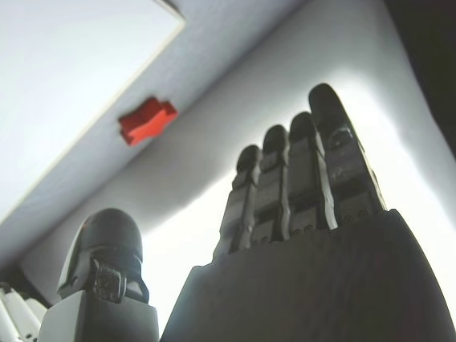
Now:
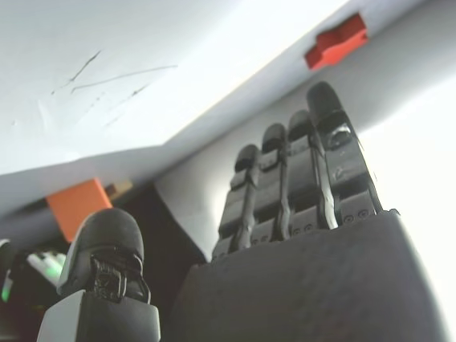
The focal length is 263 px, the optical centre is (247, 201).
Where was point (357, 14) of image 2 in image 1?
[152, 97]
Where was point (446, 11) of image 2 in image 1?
[246, 80]
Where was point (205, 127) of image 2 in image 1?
[41, 208]
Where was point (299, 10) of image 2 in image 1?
[56, 120]
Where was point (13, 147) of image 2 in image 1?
out of view
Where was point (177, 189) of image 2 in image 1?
[45, 266]
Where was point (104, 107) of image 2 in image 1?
out of view
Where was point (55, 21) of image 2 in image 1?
out of view
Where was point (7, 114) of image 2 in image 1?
out of view
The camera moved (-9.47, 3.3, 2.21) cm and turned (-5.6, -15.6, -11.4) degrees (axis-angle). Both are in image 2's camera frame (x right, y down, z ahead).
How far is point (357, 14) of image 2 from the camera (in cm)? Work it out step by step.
Same point in image 1: (152, 97)
Lens distortion: small
Corrected for the turn = (152, 97) rotated by (5.6, 15.6, 11.4) degrees = (249, 62)
Shift in x = 249 - 357 = -108 px
Pixels from centre = 249 - 247 = 2 px
Depth = (focal length × move right - pixels from centre × move ahead) / shift = (263 × (-9.47) - 2 × 2.21) / (-108) = (-2490.61 - 4.42) / (-108) = -2495.03 / (-108) = 23.1 cm
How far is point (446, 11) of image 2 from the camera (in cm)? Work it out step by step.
Same point in image 1: (246, 80)
Lens distortion: too large to triangulate
Depth ≈ 27.0 cm
